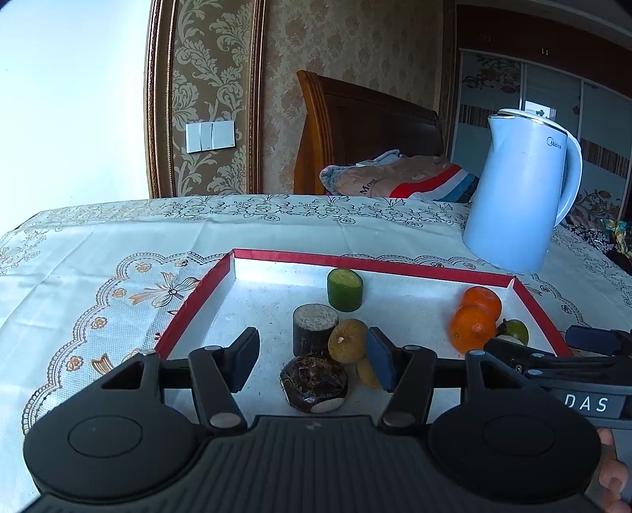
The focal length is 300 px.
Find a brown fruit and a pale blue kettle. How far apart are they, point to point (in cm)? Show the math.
Brown fruit: at (347, 339), depth ≈ 18.5 cm
Pale blue kettle: at (521, 200), depth ≈ 33.5 cm
Gap across the image ≈ 30.4 cm
Depth gap = 33.5 − 18.5 = 15.0 cm
Distance = √(gap across the image² + depth gap²) = √(30.4² + 15.0²) = 33.9 cm
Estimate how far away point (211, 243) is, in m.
0.379
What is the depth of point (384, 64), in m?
1.492
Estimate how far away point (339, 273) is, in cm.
27.2
